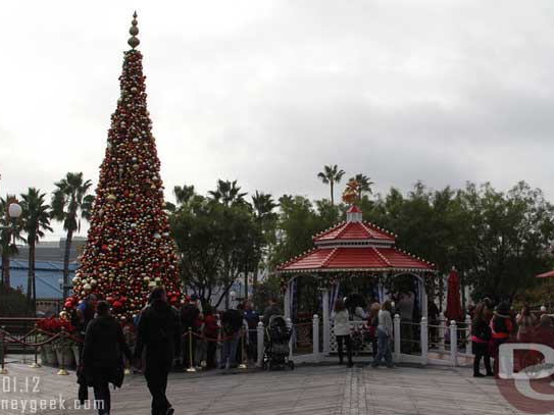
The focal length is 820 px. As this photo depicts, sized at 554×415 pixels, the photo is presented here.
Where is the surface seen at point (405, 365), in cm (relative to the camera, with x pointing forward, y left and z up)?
(1953, -308, -379)

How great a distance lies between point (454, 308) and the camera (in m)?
24.0

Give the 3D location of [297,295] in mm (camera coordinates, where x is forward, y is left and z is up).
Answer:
(24372, -610, -2623)

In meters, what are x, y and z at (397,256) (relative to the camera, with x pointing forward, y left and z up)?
(23.07, -3.41, -1.39)

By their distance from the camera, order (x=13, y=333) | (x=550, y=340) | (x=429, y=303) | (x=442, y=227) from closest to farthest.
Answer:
(x=550, y=340), (x=429, y=303), (x=13, y=333), (x=442, y=227)

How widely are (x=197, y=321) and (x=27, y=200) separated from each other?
38.7 metres

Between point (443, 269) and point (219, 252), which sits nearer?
point (443, 269)

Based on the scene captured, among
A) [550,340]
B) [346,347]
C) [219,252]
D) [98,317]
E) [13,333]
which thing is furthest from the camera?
[219,252]

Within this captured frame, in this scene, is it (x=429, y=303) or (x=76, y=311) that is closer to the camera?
(x=76, y=311)

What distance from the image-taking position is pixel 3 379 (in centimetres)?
1681

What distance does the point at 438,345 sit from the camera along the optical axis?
2283 centimetres

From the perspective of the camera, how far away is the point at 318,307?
30.1 metres

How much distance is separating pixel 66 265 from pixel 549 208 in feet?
96.5

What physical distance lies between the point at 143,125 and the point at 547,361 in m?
11.9

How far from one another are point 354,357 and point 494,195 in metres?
26.5

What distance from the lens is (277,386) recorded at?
49.5ft

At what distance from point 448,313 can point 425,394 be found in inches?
428

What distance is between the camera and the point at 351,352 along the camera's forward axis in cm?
1985

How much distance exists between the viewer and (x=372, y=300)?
23719mm

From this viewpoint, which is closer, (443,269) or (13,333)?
(13,333)

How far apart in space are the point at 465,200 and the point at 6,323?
25660 mm

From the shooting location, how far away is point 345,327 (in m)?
18.6

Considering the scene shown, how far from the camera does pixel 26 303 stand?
4702 centimetres
